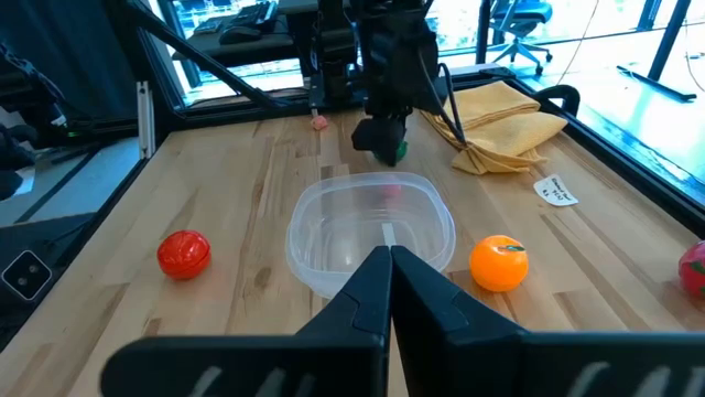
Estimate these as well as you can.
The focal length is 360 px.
Query: Please tell me the depth of the white tag at (552, 189) as seen from the camera. (Unit: mm)
Result: 472mm
Query: The orange toy fruit at (498, 257) closer than 600mm to the fingertips? Reply YES or NO.
Result: YES
Query: Which way is the white tag at (552, 189), left or right of the gripper jaws?
Result: right
